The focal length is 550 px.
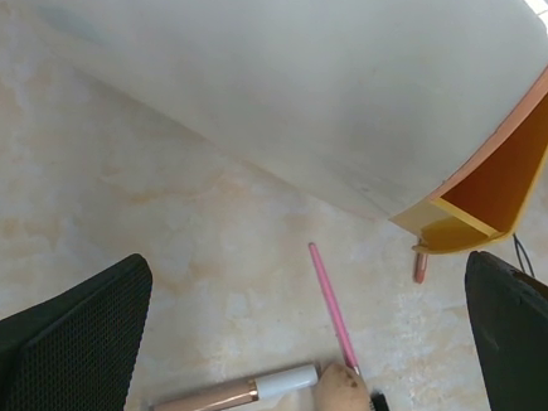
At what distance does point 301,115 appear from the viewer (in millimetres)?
182

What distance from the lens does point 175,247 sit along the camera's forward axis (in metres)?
0.354

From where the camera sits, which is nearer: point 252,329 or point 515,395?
point 515,395

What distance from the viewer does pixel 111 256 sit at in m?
0.348

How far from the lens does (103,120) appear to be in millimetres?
355

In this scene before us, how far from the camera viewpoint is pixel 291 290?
362 millimetres

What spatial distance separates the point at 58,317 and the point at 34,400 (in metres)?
0.016

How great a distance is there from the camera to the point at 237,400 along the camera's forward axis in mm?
339

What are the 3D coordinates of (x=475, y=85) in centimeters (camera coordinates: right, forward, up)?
(5.9, 15.4, 3.5)

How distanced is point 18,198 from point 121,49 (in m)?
0.190

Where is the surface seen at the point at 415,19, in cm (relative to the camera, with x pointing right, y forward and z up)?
(3.9, 14.8, 5.2)

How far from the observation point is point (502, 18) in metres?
0.144

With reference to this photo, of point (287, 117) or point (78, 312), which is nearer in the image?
point (78, 312)

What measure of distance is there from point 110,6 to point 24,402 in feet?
0.430

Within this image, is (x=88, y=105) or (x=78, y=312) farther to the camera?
(x=88, y=105)

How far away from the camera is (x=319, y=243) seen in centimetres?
36.8

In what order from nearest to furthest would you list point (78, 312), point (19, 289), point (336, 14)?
1. point (78, 312)
2. point (336, 14)
3. point (19, 289)

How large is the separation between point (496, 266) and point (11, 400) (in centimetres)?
10.1

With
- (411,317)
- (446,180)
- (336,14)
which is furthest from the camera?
(411,317)

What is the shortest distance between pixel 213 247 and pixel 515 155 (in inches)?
8.06

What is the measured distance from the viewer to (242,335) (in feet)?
1.163

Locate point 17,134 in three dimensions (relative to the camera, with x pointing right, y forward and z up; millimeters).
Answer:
(-159, 346, 44)

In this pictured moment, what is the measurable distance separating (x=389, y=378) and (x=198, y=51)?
0.273m
